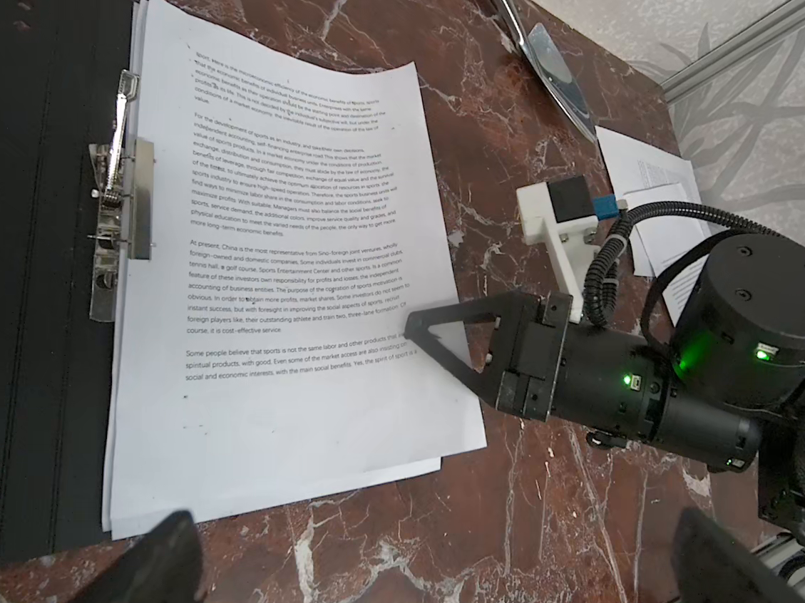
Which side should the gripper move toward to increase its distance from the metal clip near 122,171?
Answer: Right.
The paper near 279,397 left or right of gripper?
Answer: Left.
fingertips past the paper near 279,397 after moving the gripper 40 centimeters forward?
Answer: Yes.
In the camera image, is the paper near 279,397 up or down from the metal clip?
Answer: Down.
